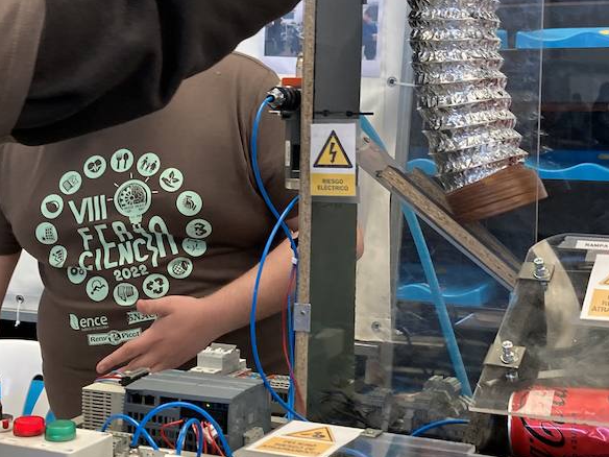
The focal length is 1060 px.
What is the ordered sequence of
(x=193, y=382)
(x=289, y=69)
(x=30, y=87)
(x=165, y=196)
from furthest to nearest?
(x=289, y=69) > (x=165, y=196) > (x=193, y=382) > (x=30, y=87)

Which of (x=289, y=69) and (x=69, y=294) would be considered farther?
(x=289, y=69)

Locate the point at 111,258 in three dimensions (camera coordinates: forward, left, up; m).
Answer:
(1.60, 0.29, -0.04)

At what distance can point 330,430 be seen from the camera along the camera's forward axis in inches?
37.6

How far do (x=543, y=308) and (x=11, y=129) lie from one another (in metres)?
0.52

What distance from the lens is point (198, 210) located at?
1554 millimetres

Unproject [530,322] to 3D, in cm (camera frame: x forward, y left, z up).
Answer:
(100, -21, -9)

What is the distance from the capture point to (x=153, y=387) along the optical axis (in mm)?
1081

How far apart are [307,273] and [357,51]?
267 mm

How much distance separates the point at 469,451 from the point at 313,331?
1.13 ft

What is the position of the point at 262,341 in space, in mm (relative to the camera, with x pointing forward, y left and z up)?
(1597, 62, -166)

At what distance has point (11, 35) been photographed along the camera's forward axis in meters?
0.75

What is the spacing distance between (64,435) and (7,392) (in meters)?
1.17

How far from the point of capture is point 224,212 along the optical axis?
1.56m

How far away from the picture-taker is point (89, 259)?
5.29 ft

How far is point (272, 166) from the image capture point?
61.1 inches

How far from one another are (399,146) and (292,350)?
0.96 feet

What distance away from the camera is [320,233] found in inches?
48.4

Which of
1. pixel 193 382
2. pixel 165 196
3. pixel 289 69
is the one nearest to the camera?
pixel 193 382

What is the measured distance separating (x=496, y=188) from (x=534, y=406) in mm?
354

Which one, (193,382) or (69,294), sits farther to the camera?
(69,294)

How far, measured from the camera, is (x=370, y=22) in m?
1.26

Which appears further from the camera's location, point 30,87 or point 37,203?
point 37,203
